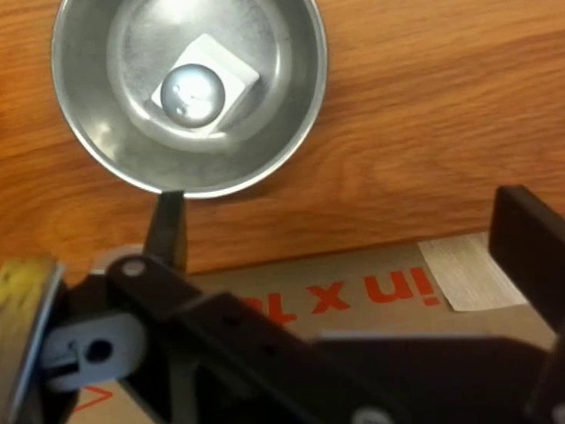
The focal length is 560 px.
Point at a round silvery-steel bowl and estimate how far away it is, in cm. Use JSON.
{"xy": [187, 18], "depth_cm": 28.2}
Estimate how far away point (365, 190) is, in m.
0.295
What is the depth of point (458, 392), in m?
0.085
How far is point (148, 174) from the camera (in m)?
0.258
